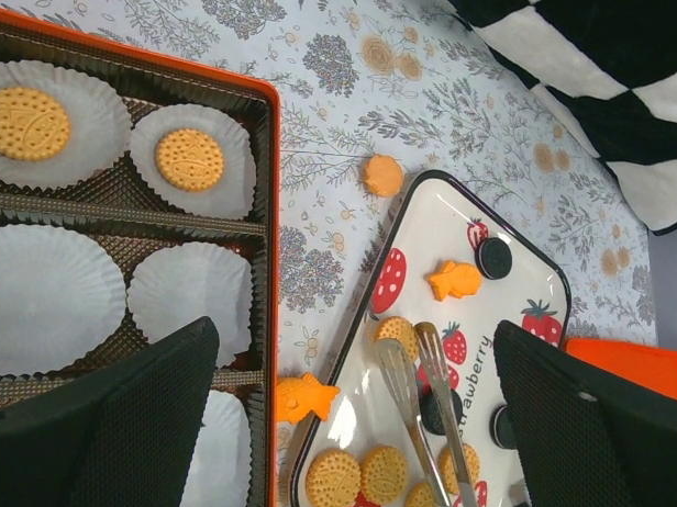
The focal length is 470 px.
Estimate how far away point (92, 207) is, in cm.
28.4
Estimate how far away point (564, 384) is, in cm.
9.7
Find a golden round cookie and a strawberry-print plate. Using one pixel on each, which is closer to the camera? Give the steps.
Golden round cookie: at (23, 120), depth: about 29.3 cm
Strawberry-print plate: at (444, 224), depth: about 49.3 cm
Comparison: 29.3 < 49.3
Closer: golden round cookie
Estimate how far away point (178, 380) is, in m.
0.12
